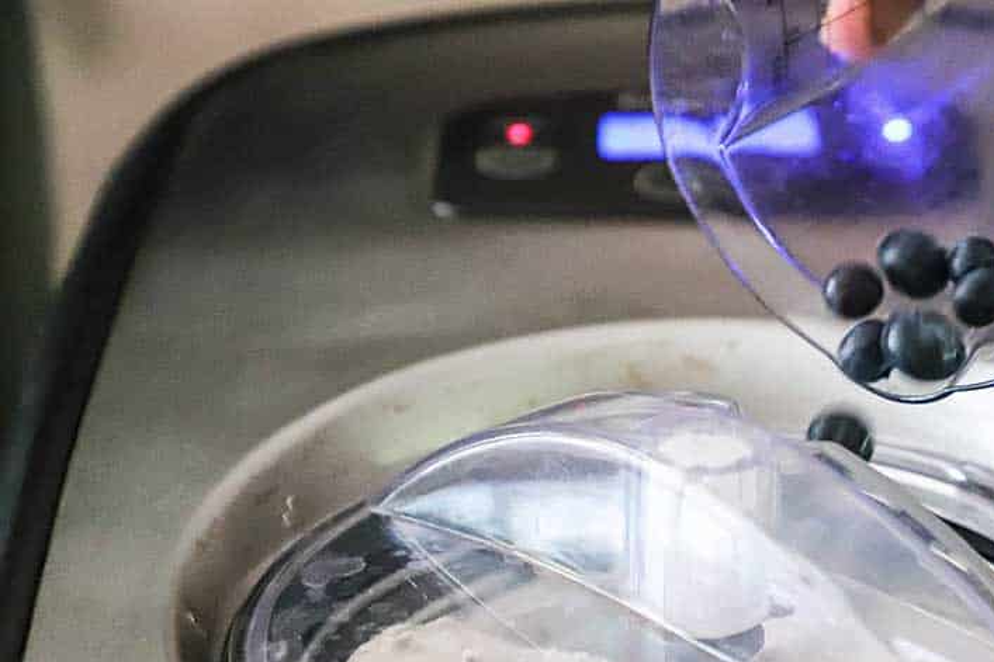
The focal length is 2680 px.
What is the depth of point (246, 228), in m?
0.63
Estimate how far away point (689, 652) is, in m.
0.50
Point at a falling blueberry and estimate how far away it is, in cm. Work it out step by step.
Location: (924, 345)
Opposite edges: (885, 326), (962, 363)
Apparent size = √((962 − 885)² + (363 − 326)²) = 85 px
Real size ≈ 1.7 cm
Depth = focal length × real size ÷ apparent size = 2680 × 1.7 ÷ 85 = 53.6 cm
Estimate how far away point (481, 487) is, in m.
0.53
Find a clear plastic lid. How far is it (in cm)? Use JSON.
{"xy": [674, 661], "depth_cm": 49.8}
